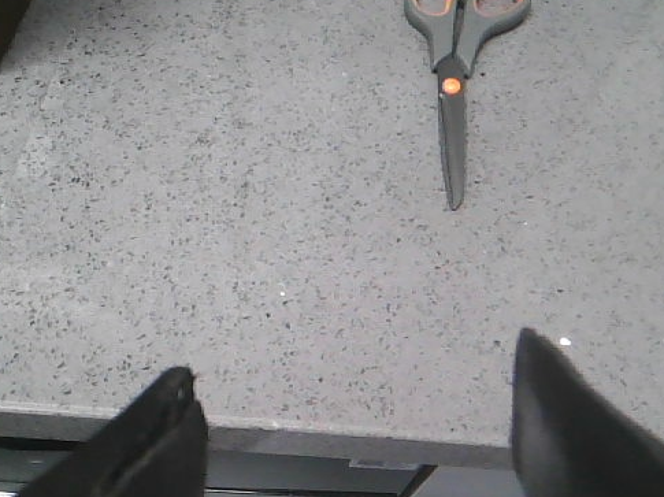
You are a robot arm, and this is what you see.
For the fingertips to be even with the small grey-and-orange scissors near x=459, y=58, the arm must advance 30.6 cm.
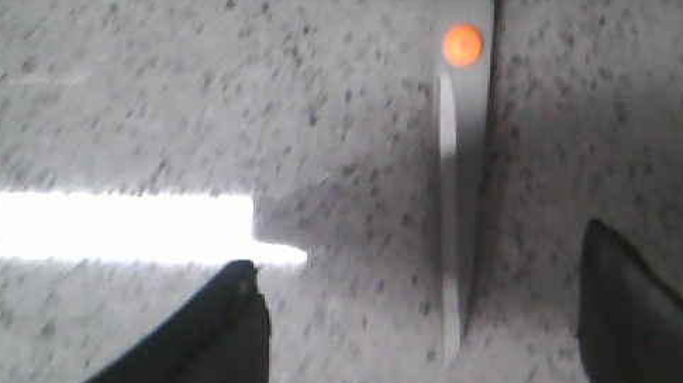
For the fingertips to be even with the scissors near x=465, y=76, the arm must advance 7.0 cm.
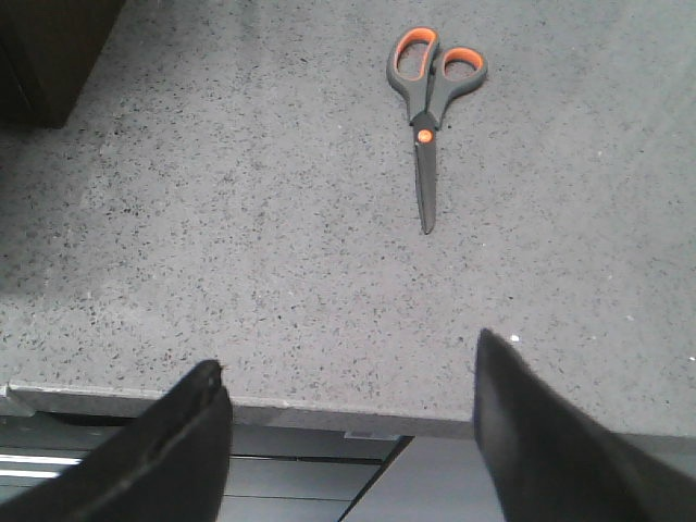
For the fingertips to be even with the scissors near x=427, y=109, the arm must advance 31.2 cm.
